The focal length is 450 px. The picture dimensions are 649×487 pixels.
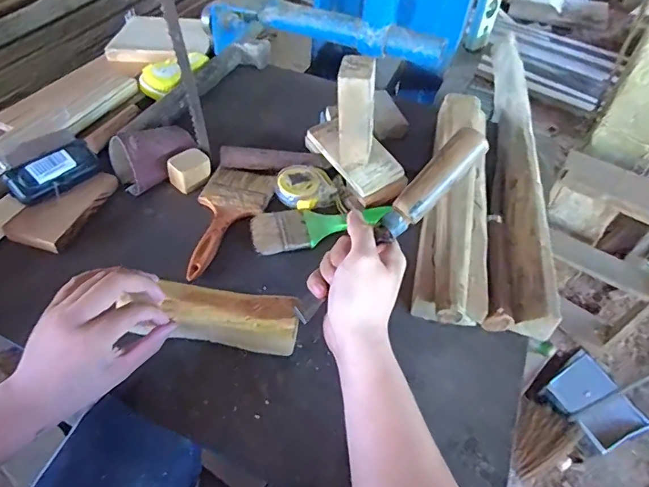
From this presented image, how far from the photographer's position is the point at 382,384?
358 millimetres

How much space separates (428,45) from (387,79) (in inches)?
18.46

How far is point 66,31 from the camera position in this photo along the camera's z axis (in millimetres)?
1609

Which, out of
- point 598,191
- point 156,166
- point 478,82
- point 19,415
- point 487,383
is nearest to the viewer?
point 19,415

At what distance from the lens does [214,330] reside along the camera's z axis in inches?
16.75

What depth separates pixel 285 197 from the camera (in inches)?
23.07

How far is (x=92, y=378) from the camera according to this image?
36.0 cm

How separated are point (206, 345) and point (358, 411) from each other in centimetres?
17.2

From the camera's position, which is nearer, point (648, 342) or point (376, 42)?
point (376, 42)

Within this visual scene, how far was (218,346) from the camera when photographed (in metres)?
0.450

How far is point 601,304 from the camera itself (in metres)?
1.495

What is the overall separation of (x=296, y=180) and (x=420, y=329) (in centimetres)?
24.4

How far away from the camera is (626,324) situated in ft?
4.183

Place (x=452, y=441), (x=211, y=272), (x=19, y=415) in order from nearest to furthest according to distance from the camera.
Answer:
(x=19, y=415) → (x=452, y=441) → (x=211, y=272)

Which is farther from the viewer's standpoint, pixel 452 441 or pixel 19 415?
pixel 452 441

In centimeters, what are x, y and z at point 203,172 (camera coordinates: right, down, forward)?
(-16.4, -9.6, 60.5)

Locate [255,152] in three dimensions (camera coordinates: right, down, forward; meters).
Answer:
(-0.097, -0.128, 0.631)

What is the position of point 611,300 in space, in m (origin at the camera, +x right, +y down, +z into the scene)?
(0.908, 0.181, 1.496)

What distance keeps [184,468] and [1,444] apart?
9.79 inches

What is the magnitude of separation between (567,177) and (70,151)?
3.349 ft

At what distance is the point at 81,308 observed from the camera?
1.173 ft

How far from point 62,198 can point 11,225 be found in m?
0.065

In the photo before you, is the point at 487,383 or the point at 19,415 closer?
the point at 19,415
